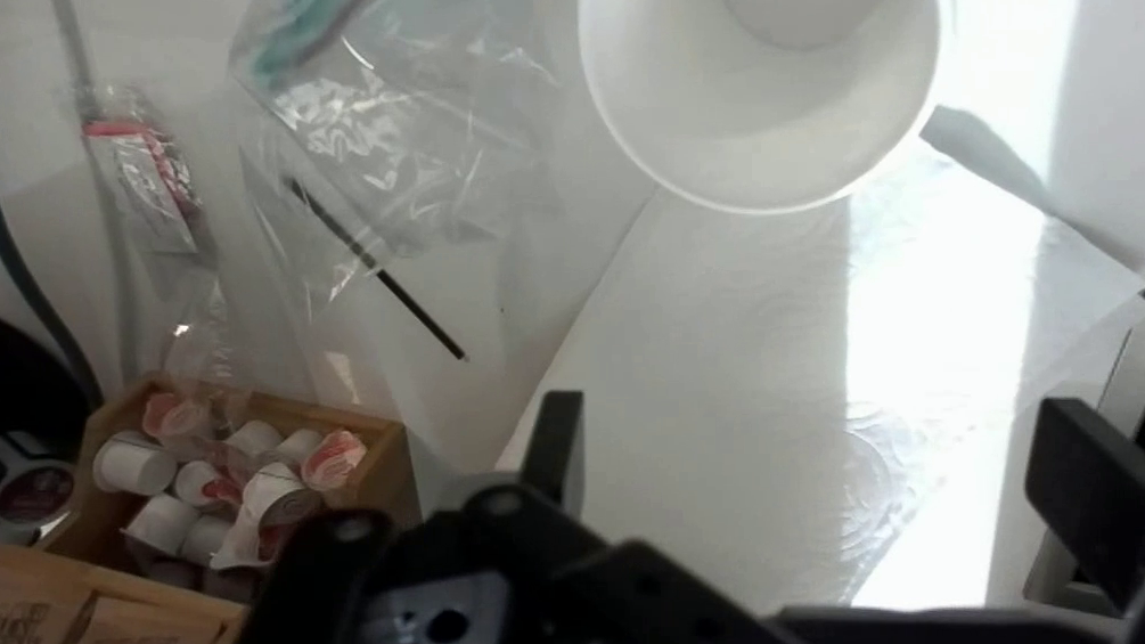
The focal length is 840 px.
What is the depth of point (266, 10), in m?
0.315
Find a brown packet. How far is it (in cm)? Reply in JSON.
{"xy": [22, 606], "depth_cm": 38.4}
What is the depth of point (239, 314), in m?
0.457
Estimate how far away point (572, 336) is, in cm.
40.4
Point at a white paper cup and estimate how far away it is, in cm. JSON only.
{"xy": [766, 29], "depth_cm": 29.8}
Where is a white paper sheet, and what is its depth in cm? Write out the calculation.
Pixel: (802, 348)
Edge pixels: (620, 251), (955, 451)
Size in the image = √((955 - 620)² + (451 - 251)²) = 390 px
Physical size ≈ 17.9 cm
Distance = focal length × physical size / size in the image = 840 × 17.9 / 390 = 38.6 cm
